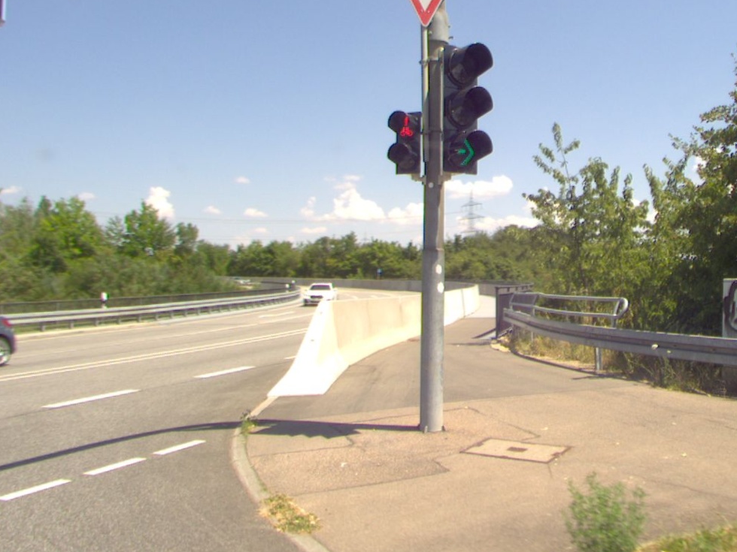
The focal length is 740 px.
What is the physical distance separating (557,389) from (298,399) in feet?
10.3

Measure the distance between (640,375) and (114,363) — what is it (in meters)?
10.5

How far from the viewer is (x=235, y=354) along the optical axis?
1717 cm

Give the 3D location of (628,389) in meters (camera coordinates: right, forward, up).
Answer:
(3.19, 8.71, -1.36)

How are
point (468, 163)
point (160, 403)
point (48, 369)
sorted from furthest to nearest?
point (48, 369) → point (160, 403) → point (468, 163)

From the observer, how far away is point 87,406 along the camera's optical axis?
9752 millimetres

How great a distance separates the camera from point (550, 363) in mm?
11908

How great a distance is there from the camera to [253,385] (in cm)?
1105

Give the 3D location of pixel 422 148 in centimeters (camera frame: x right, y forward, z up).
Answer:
(51, 680, 113)

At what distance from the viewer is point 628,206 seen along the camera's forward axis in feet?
48.9

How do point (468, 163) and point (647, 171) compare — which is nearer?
point (468, 163)

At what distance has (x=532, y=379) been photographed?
9919mm

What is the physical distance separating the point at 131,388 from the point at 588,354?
7.51m

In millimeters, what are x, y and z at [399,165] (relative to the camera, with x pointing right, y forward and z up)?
(309, 6920, 992)

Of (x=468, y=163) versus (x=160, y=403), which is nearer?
(x=468, y=163)

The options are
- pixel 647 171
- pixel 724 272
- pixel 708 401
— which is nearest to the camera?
pixel 708 401

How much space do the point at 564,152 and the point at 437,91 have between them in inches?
400

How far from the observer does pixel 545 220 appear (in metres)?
17.1

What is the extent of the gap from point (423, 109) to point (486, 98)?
2.05 ft

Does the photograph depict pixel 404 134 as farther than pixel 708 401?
No

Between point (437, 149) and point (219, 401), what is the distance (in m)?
4.33

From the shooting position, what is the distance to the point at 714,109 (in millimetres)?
9833

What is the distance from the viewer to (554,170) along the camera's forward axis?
1645 cm
